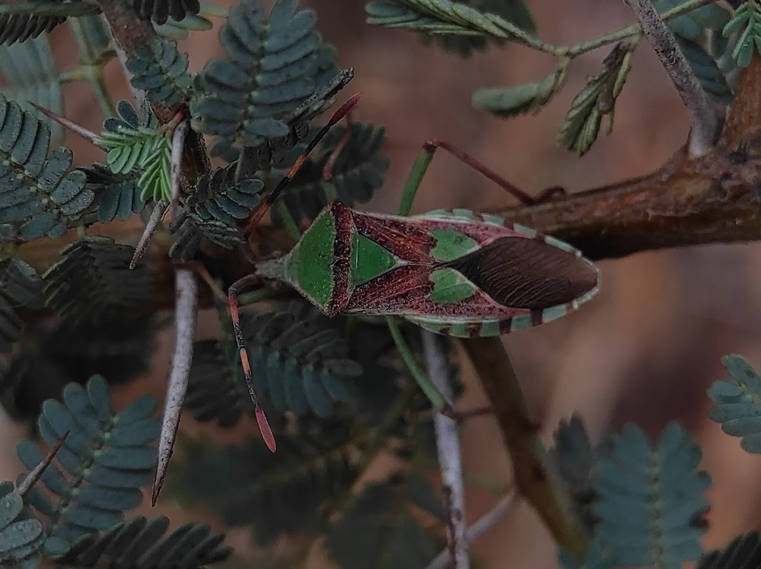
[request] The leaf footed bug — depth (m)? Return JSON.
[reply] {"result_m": 0.06}
